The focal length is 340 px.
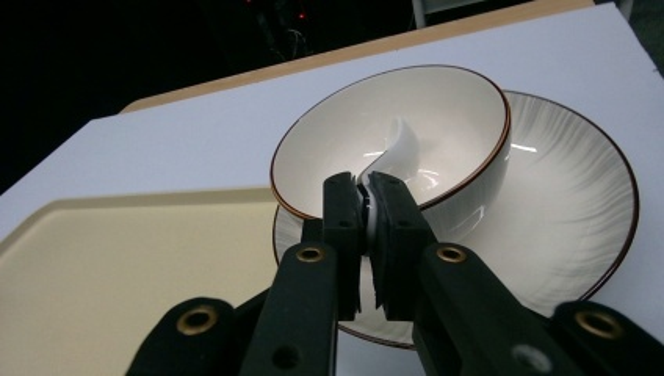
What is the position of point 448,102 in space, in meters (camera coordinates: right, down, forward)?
(0.061, -0.044, 0.176)

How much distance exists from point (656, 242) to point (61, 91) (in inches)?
54.90

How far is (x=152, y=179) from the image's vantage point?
0.375 meters

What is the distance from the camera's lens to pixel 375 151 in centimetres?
19.8

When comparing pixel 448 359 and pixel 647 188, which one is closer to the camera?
pixel 448 359

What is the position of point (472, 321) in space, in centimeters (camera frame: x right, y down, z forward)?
(2.2, 2.1, 5.2)

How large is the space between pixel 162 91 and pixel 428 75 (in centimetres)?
141.3

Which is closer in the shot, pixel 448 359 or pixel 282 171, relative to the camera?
pixel 448 359

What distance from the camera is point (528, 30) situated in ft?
1.066

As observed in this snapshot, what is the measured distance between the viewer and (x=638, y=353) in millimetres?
51

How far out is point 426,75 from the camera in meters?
0.181

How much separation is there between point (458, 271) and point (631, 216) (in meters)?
0.115

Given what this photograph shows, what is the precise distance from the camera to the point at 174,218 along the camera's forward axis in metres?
0.303

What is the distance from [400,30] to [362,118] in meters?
1.604

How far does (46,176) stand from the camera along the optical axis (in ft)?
1.651

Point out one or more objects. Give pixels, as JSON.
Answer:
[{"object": "spoon", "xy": [395, 152]}]

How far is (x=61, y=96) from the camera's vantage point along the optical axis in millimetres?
1067
